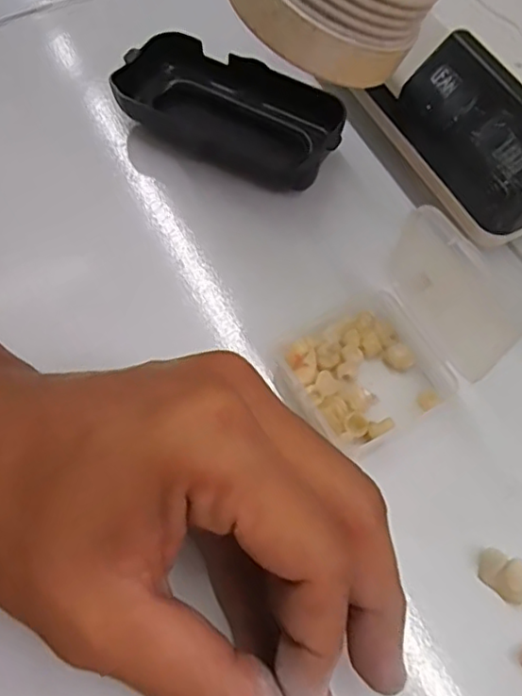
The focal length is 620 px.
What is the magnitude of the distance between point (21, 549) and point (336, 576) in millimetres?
81

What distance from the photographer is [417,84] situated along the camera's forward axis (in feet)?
0.847

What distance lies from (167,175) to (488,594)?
23.5 cm

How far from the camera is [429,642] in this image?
0.718 feet

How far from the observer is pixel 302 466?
0.178m

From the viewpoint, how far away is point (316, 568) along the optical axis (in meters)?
0.164

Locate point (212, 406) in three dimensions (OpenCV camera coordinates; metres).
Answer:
(-0.012, 0.014, 0.160)

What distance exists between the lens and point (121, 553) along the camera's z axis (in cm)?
16.4

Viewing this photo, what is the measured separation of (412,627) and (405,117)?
7.87 inches

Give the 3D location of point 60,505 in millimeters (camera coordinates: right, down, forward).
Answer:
(-50, 39, 160)

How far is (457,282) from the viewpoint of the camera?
22.3 cm

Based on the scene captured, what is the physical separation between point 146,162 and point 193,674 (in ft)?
0.782

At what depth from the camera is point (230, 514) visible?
0.159 m

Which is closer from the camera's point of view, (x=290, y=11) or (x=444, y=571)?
(x=290, y=11)

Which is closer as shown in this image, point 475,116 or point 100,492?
point 100,492

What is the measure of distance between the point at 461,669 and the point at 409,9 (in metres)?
0.208

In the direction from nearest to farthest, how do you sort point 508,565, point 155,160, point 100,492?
point 100,492, point 508,565, point 155,160

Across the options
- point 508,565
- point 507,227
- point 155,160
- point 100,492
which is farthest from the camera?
point 155,160

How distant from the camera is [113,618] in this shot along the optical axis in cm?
16.4

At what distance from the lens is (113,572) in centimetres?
16.4

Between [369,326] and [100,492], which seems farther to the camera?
[369,326]

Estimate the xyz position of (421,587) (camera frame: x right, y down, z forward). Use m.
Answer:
(0.056, 0.084, 0.227)

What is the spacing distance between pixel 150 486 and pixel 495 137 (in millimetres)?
182
